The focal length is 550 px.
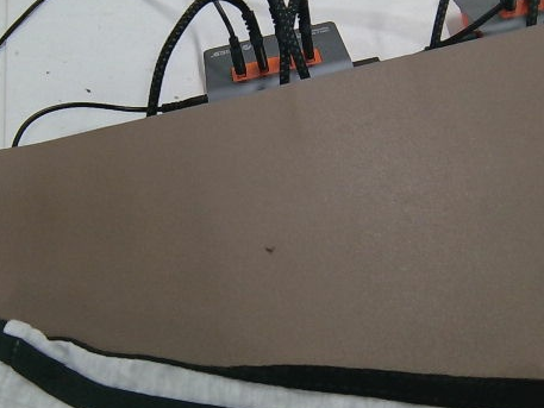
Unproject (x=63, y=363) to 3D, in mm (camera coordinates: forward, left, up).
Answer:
(203, 79, -60)

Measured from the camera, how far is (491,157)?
23.5 centimetres

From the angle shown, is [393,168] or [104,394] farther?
[393,168]

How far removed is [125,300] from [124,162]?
0.218 ft

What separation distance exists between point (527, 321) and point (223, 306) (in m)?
0.115

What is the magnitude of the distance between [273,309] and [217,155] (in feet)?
0.252

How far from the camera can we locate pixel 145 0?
1.456ft

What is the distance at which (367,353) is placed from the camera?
0.204 m

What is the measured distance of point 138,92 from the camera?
1.321 ft

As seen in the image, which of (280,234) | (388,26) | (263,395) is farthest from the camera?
(388,26)

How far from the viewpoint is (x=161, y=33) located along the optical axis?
0.426 meters

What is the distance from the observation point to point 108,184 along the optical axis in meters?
0.249

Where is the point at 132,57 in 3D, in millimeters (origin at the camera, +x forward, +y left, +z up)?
(419, 105, 110)

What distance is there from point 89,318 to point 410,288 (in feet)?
0.423

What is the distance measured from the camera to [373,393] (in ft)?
0.636

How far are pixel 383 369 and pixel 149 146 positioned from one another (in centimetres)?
14.2

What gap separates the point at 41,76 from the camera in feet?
1.383

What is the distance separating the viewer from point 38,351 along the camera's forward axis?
0.205 metres

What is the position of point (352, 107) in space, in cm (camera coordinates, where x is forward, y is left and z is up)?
(25.3, -3.7, 4.4)

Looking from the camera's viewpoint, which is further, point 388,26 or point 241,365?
point 388,26

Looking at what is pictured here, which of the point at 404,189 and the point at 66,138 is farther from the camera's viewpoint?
the point at 66,138

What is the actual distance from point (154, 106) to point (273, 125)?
0.240 feet

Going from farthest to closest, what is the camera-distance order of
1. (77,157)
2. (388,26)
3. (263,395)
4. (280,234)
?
(388,26) > (77,157) > (280,234) > (263,395)
